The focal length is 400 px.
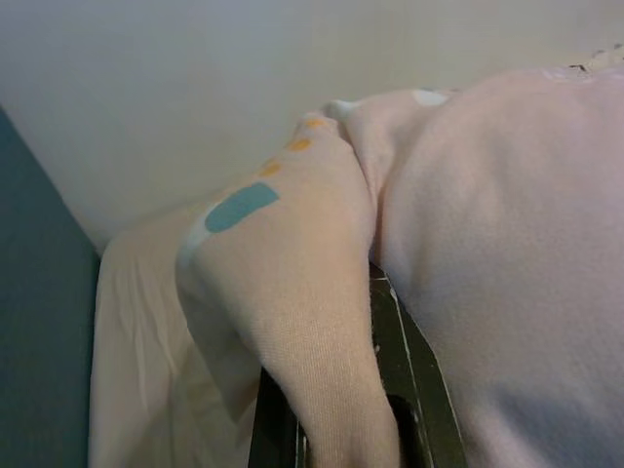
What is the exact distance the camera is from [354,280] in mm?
70

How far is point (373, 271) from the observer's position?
3.34 inches

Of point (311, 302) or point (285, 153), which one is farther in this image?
point (285, 153)

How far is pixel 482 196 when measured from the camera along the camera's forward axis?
8.5cm

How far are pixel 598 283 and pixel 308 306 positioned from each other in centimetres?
5.0

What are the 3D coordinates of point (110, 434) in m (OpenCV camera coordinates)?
(-0.286, 0.283, 0.558)

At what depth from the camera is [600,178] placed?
78mm

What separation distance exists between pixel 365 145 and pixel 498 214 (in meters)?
0.041

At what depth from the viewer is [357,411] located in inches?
2.29

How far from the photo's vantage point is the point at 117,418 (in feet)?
1.883

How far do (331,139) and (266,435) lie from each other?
0.078m

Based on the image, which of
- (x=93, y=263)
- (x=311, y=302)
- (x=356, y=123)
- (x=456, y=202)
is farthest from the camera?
(x=93, y=263)

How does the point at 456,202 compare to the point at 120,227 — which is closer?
the point at 456,202

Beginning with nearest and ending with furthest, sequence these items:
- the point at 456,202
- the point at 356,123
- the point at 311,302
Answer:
the point at 311,302 → the point at 456,202 → the point at 356,123

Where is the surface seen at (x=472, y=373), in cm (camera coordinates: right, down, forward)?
(2.9, 2.6, 7.2)

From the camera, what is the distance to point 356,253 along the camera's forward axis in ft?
0.247

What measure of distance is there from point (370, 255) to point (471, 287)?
2.4 cm

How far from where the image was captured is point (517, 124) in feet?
0.319

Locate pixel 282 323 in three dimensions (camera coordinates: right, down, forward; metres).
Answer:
(-0.005, 0.014, 0.061)

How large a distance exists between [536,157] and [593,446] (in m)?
0.056

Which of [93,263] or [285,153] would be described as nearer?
[285,153]

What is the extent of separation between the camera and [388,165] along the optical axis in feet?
0.341

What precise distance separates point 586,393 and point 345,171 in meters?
0.064
